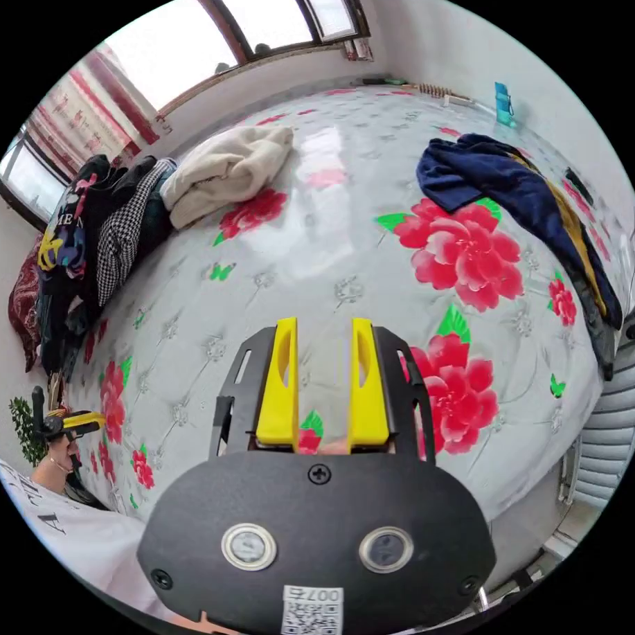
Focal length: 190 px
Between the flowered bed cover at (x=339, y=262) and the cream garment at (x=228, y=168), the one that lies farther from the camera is the cream garment.
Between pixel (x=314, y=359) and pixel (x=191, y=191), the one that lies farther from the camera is pixel (x=191, y=191).
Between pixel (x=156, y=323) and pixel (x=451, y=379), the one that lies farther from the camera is pixel (x=156, y=323).
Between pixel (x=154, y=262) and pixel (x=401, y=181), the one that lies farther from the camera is pixel (x=154, y=262).
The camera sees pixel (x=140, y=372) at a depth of 27.5 cm.
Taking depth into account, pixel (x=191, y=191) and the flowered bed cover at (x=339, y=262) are 40.0 cm apart.
